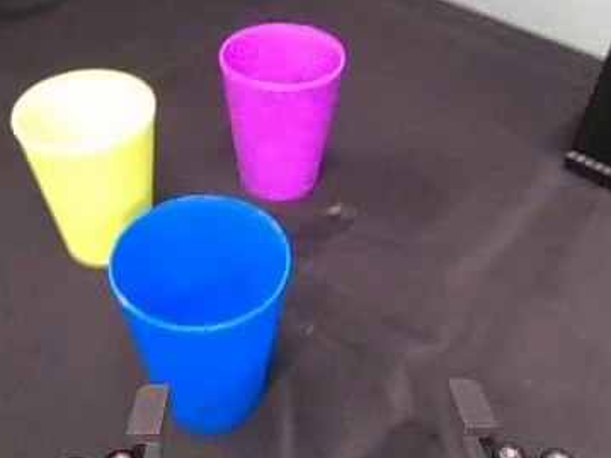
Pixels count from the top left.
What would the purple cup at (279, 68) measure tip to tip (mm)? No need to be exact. approx. 96 millimeters
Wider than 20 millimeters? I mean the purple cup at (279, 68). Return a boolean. true
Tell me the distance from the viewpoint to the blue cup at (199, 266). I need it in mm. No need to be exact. approx. 275 millimeters
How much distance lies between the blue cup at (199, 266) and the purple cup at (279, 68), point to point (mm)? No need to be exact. approx. 150 millimeters
